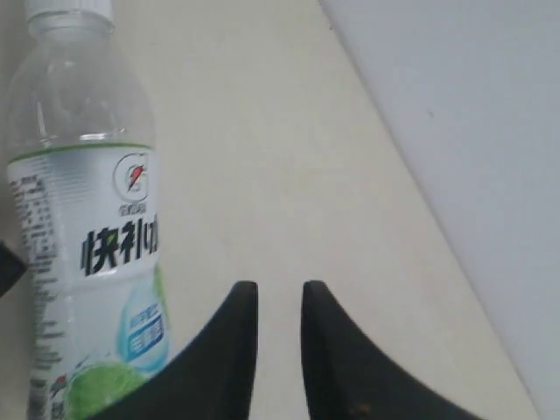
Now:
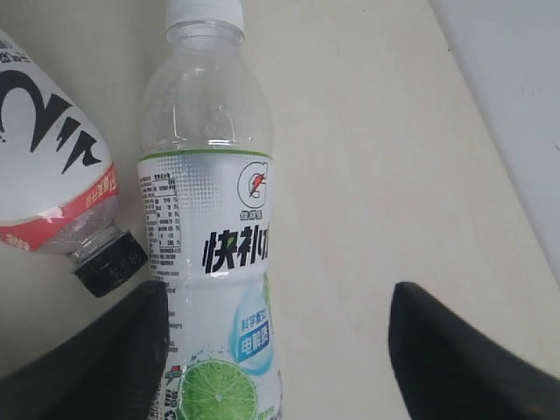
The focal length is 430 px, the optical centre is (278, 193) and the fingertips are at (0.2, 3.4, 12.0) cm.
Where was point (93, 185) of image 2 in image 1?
out of view
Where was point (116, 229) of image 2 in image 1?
out of view
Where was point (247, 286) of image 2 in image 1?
[134, 282]
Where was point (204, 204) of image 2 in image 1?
[78, 203]
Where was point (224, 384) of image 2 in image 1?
[113, 387]
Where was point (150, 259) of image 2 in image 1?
[29, 269]
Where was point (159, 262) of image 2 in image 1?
[37, 271]
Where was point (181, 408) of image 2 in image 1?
[68, 417]
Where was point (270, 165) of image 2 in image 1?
[151, 156]
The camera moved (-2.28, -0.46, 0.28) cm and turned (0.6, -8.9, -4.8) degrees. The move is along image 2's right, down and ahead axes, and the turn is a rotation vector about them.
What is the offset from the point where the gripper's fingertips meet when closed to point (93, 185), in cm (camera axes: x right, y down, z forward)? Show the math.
Same point in image 1: out of view, so can't triangulate
Estimated depth ~ 19.4 cm
Right of the camera = (x - centre x) * depth / focal length = (93 - 278) * 19.4 / 430 = -8.3 cm
Down from the camera = (y - centre y) * depth / focal length = (185 - 193) * 19.4 / 430 = -0.4 cm
From the fingertips = (right, down, depth) - fingertips = (-8.3, -0.4, 19.4) - (0.2, 3.4, 12.0) = (-8.5, -3.8, 7.4) cm
Is that point where the fingertips would close? no
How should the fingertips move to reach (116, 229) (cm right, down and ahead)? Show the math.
Same point in image 1: out of view, so can't triangulate
Estimated depth ~ 21.1 cm
Right of the camera = (x - centre x) * depth / focal length = (116 - 278) * 21.1 / 430 = -7.9 cm
Down from the camera = (y - centre y) * depth / focal length = (229 - 193) * 21.1 / 430 = 1.8 cm
From the fingertips = (right, down, depth) - fingertips = (-7.9, 1.8, 21.1) - (0.2, 3.4, 12.0) = (-8.1, -1.6, 9.1) cm
Is that point where the fingertips would close? no
